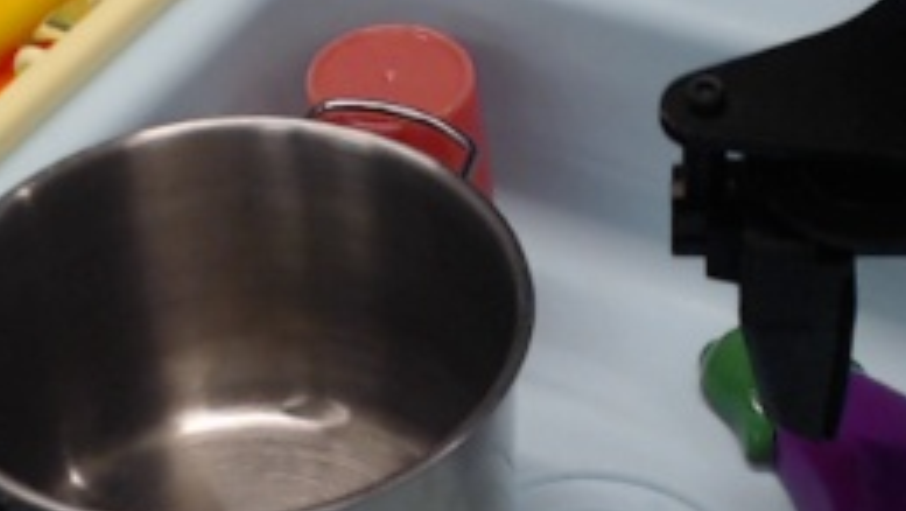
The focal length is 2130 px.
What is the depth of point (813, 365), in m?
0.317
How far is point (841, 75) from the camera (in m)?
0.294
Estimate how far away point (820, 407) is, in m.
0.326
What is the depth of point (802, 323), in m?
0.308
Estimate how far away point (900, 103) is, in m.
0.290
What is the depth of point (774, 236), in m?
0.297
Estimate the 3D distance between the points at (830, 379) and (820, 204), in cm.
3.3
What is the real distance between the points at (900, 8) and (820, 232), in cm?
3.4
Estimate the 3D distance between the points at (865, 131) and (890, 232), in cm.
2.3
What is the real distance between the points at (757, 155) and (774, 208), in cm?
0.8
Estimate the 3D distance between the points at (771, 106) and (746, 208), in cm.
1.8
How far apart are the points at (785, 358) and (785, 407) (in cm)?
1.4
